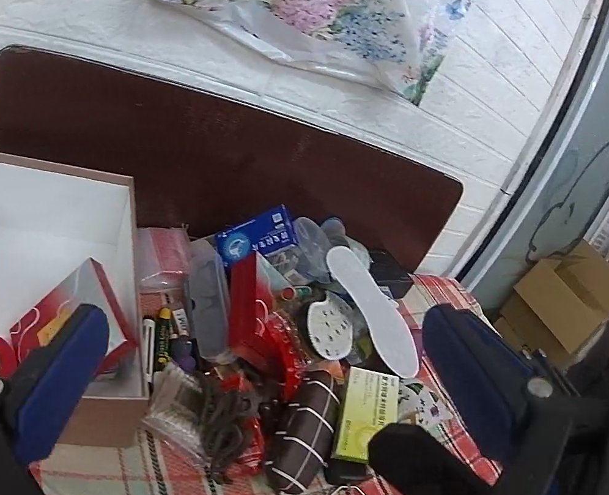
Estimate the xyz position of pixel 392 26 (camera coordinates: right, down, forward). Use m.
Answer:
(0.122, -0.282, 0.418)

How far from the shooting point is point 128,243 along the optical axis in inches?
15.24

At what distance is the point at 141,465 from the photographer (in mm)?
288

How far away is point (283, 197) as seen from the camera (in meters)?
0.584

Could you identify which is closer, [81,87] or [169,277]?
[81,87]

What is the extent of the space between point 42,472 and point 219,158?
44.4cm

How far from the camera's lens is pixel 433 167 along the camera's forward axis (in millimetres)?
722

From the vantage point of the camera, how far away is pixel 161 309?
0.437 meters

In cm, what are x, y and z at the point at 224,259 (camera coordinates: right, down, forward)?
(-10.7, 1.7, 49.6)

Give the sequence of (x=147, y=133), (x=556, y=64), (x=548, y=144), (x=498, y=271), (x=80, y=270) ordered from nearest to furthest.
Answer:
1. (x=80, y=270)
2. (x=147, y=133)
3. (x=556, y=64)
4. (x=548, y=144)
5. (x=498, y=271)

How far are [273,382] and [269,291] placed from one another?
4.32 inches

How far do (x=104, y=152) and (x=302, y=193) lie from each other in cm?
30.7

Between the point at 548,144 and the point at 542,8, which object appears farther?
the point at 548,144

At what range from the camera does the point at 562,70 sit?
703mm

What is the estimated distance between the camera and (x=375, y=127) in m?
0.601

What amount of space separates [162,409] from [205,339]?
0.106 metres

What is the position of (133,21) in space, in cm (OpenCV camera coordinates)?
(-20.2, -26.7, 35.6)

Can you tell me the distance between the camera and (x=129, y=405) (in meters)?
0.237

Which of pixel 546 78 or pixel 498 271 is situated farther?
pixel 498 271

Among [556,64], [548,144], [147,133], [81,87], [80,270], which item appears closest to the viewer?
[80,270]

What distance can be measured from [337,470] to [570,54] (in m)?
1.003

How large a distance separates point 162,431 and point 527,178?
3.305 feet

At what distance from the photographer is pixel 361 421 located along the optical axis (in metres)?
0.393
